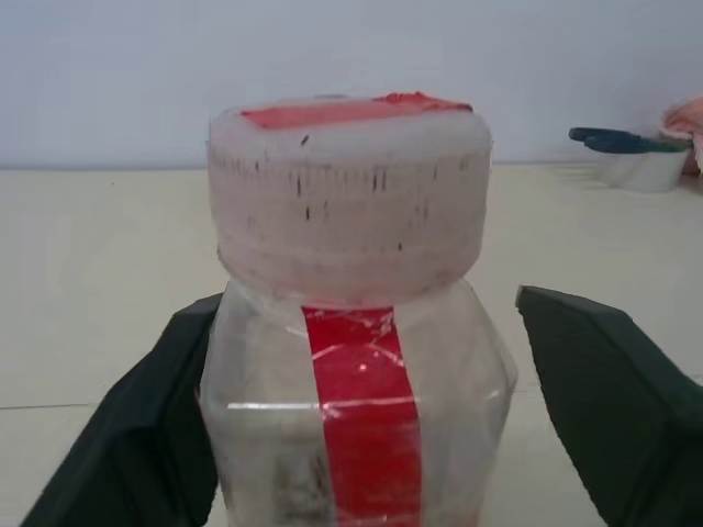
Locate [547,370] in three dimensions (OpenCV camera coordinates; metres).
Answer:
(0.040, 0.022, 0.088)

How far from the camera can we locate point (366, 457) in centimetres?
6.5

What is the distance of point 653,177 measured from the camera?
469 mm

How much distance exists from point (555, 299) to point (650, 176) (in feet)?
1.613

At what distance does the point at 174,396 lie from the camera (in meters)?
0.061

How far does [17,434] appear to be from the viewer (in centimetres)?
19.5

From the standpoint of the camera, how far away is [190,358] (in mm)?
67

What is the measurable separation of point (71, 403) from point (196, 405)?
189mm

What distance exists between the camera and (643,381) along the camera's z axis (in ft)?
0.205

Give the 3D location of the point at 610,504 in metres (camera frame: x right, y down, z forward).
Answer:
(0.042, 0.039, 0.070)

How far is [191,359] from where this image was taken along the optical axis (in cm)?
6.7

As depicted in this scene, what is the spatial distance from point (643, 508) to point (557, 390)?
0.023 meters

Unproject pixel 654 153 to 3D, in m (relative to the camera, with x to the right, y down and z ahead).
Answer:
(0.328, -0.121, 0.461)

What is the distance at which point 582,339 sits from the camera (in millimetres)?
75

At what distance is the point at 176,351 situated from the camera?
67 mm
